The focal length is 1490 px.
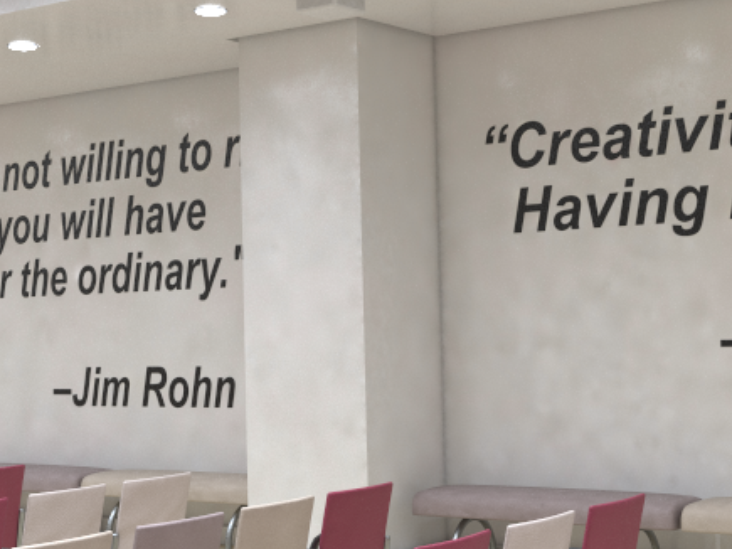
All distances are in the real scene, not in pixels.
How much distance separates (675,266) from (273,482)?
2947mm

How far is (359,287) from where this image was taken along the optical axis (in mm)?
9344

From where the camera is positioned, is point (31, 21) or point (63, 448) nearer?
point (31, 21)

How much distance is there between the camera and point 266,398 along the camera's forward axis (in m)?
9.80

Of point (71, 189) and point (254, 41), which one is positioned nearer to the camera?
point (254, 41)

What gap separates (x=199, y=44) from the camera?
399 inches

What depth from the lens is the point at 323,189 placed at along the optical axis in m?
9.53

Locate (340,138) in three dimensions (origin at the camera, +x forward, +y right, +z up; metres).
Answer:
(9.44, -0.16, 0.86)

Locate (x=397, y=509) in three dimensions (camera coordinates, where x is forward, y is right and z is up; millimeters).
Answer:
(9522, 207, -1493)

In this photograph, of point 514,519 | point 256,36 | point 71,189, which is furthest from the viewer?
point 71,189

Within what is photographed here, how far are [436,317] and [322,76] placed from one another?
5.80 ft

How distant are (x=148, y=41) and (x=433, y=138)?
200cm

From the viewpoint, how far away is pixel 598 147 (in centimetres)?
928

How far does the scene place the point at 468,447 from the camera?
985 centimetres

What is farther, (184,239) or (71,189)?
(71,189)

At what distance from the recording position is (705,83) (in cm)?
884

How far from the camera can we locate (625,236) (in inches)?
361

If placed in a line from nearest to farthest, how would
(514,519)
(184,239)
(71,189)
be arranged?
(514,519), (184,239), (71,189)

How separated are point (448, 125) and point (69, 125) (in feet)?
12.2

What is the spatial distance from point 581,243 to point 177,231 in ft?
11.5

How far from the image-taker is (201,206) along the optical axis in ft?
37.2

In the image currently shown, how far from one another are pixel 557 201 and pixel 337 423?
1983 mm

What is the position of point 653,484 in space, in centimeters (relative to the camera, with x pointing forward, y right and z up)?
(902, 175, -128)
